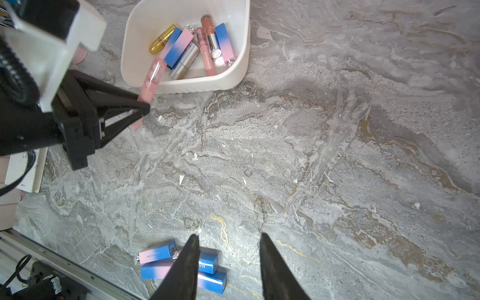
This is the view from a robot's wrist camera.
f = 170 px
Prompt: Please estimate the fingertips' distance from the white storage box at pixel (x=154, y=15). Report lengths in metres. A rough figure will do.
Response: Distance from the claw tips to the white storage box at pixel (x=154, y=15) is estimated at 0.42 metres.

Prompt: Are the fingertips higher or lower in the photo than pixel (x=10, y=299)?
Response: In the photo, the fingertips appear higher than pixel (x=10, y=299).

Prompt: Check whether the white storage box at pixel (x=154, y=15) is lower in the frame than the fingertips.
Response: No.

